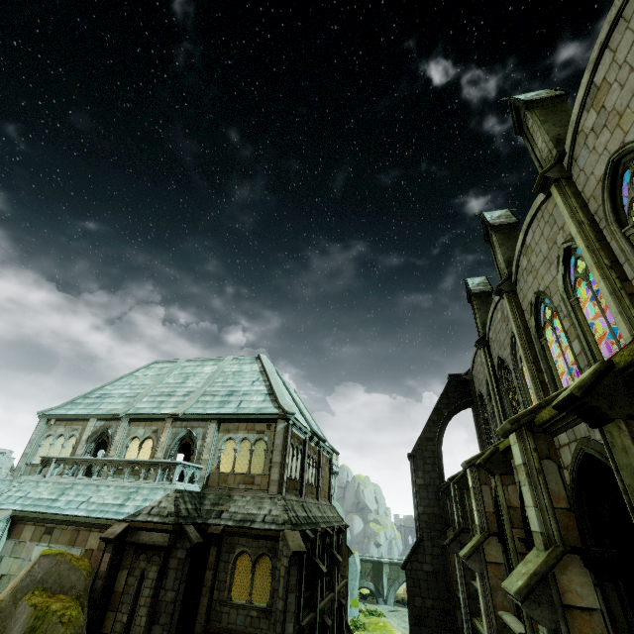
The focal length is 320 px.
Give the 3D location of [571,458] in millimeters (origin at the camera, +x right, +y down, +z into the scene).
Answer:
(4568, 2538, 5699)

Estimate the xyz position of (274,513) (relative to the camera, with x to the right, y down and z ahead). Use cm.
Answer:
(-203, 948, 1529)

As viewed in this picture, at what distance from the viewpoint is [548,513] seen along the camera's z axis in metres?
5.74

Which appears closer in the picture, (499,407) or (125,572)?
(125,572)

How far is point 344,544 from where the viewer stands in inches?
1011

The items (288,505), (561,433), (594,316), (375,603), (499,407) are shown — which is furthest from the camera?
(375,603)

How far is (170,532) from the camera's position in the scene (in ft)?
44.4

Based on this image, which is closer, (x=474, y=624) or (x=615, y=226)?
(x=615, y=226)

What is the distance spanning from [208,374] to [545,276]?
21833 millimetres

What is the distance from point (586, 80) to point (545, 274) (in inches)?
236

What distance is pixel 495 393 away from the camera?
18.2 meters

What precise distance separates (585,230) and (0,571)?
26.6 metres

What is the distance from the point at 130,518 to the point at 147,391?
34.6 ft

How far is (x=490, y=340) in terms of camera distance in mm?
19297

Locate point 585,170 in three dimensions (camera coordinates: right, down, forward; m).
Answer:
(7.76, -4.22, 9.15)

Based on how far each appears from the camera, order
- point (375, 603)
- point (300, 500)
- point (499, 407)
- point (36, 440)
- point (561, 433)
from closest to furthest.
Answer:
point (561, 433) → point (499, 407) → point (300, 500) → point (36, 440) → point (375, 603)

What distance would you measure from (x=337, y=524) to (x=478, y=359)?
1590 centimetres

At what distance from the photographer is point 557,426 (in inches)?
234

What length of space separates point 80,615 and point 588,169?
69.2 ft

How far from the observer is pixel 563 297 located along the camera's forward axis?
1080 cm

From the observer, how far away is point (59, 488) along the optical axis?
1648 cm

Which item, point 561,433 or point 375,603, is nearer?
point 561,433

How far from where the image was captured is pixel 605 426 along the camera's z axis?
4.03m
